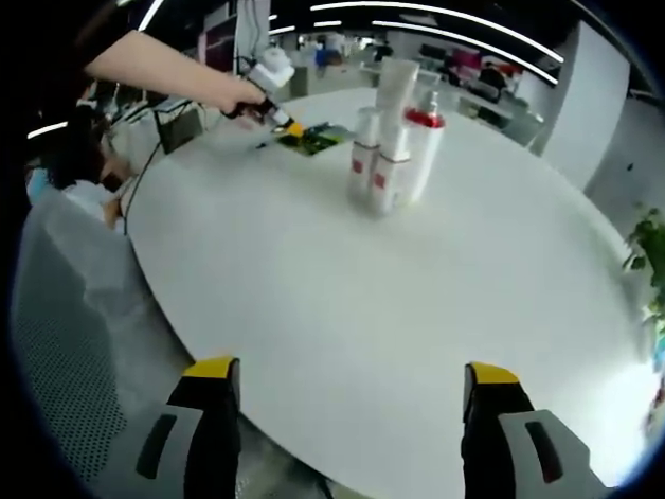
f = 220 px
Query: ok so the spot at pixel column 497, row 308 and the spot at pixel column 455, row 210, which one is further away from the camera in this shot
Result: the spot at pixel column 455, row 210
Query: From where this photo was taken, how far away is the spot at pixel column 357, row 194?
Result: around 11 in
Query: How far is the spot at pixel column 357, row 194 located from the spot at pixel column 497, row 308?
Result: around 8 in
